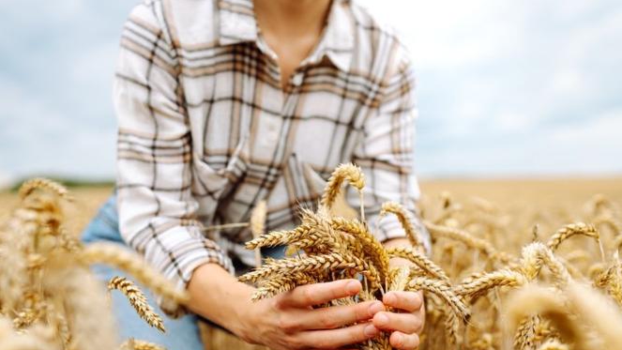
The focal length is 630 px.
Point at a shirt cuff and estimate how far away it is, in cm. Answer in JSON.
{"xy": [185, 261], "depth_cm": 93.8}
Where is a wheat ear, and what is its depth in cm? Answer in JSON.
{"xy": [131, 268], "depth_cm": 44.3}
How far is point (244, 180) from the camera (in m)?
1.166
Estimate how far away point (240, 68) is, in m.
1.096
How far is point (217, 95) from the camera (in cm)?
108.9
